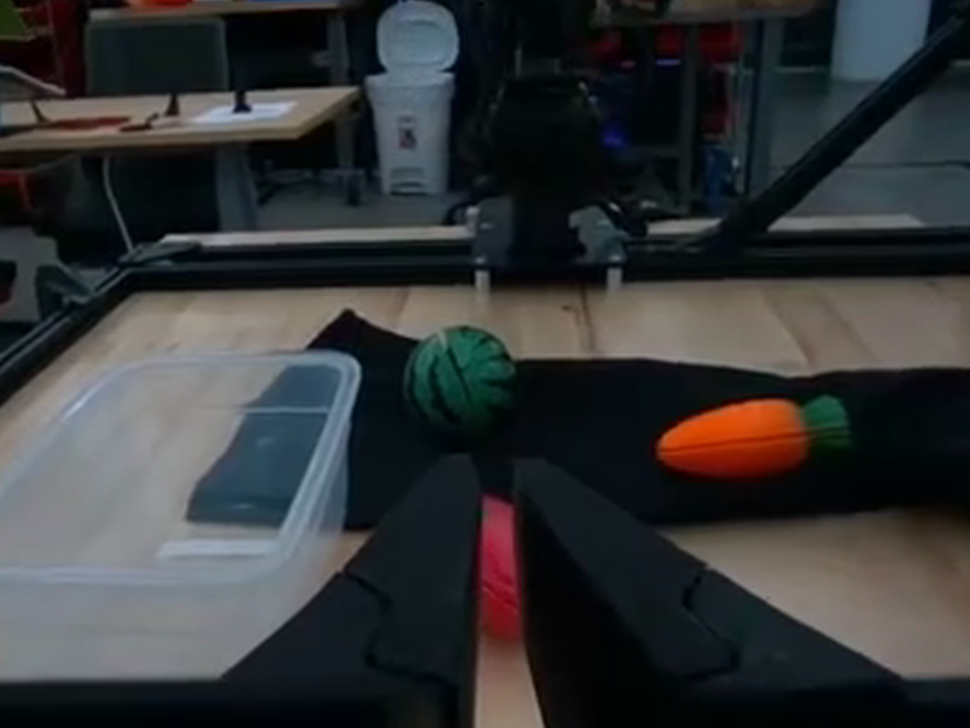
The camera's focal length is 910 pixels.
Sanity check: how long is the carrot at <753, 439> really in millimeters? No need to be exact.

97

The carrot at <753, 439>: how wide in millimeters? No need to be exact.

38

Where along the depth axis is the carrot at <753, 439>, counting from the camera in millimeters? No need to be exact.

448

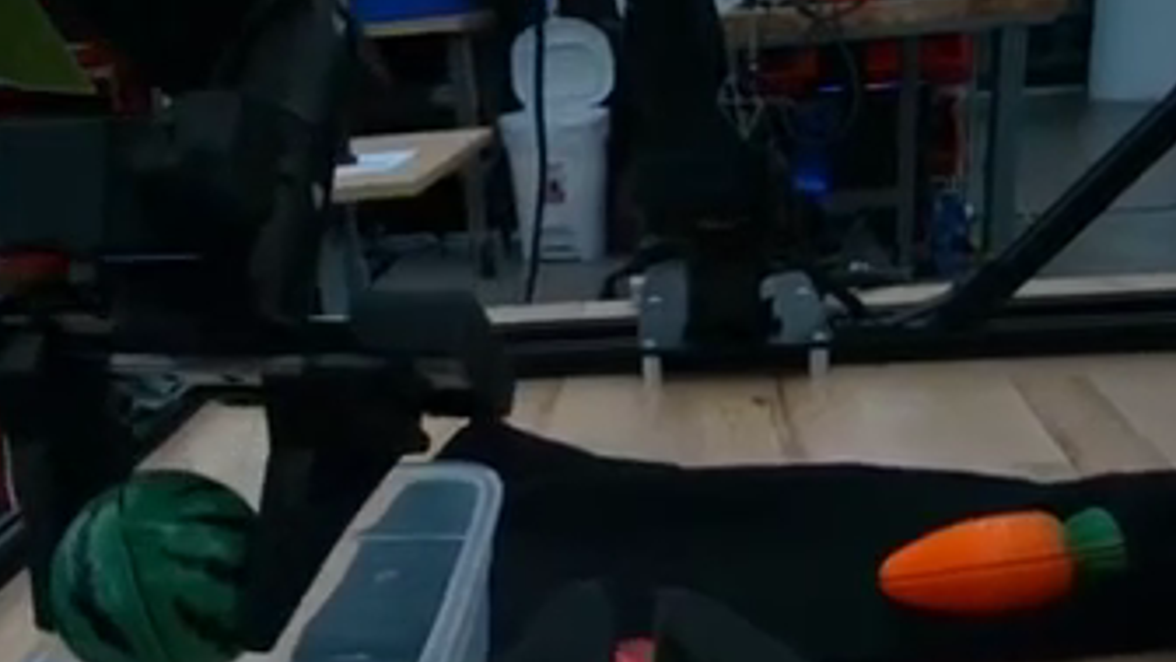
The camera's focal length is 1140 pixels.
Where along the depth axis is the carrot at <1002, 562>, counting from the camera in millimeters? No need to be exact.

443

